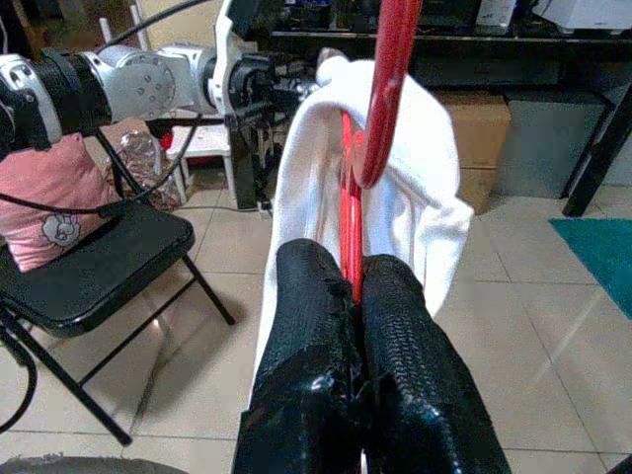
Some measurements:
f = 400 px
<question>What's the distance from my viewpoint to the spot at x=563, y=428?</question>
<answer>roughly 90.2 centimetres</answer>
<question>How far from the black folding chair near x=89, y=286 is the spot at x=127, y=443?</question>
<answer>roughly 38.0 centimetres</answer>
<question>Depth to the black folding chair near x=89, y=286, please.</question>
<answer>roughly 82.2 centimetres</answer>
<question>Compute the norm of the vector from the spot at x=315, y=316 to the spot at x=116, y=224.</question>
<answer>roughly 100.8 centimetres</answer>
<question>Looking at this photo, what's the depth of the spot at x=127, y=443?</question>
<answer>roughly 90.5 centimetres</answer>
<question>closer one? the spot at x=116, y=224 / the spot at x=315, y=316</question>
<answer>the spot at x=315, y=316</answer>
